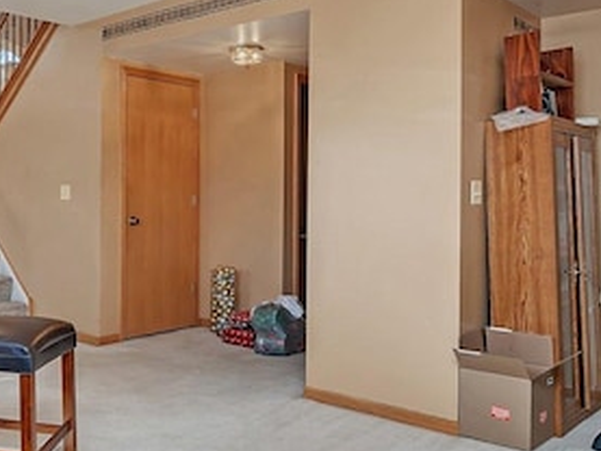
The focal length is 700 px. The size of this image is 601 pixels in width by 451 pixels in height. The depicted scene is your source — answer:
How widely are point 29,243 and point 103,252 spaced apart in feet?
3.00

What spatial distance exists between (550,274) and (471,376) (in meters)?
0.64

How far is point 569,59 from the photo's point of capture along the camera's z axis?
13.5ft

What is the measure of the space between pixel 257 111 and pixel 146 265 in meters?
1.55

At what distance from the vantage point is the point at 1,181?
580 centimetres

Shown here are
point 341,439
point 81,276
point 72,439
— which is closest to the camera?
point 72,439

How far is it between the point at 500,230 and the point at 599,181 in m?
0.88

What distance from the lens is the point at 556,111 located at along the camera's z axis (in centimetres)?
416

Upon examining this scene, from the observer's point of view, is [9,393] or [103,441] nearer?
[103,441]

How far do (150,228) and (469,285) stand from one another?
270 cm

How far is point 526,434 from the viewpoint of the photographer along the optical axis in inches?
135

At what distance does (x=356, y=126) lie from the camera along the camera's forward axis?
12.7 ft

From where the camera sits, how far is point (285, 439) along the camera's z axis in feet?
11.2

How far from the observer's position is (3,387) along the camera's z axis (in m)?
3.94

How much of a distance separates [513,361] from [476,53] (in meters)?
1.50

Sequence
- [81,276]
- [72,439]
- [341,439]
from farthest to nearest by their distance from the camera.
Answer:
[81,276]
[341,439]
[72,439]

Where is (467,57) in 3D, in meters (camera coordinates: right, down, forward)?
(0.79, -0.83, 3.57)

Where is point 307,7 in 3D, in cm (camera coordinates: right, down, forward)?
(3, -126, 401)

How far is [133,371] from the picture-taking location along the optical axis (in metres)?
4.43

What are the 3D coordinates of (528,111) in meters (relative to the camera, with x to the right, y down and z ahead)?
(1.09, -0.57, 3.68)

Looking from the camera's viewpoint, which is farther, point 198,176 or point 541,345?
point 198,176

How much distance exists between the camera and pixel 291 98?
573cm
